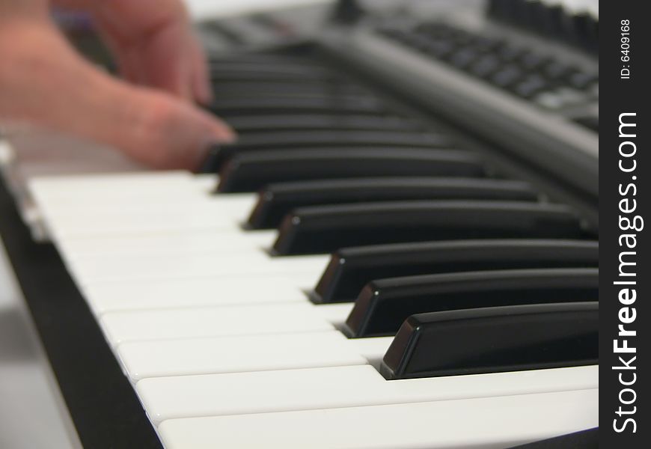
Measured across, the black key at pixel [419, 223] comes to 1.1 cm.
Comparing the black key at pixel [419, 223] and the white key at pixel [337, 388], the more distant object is the black key.
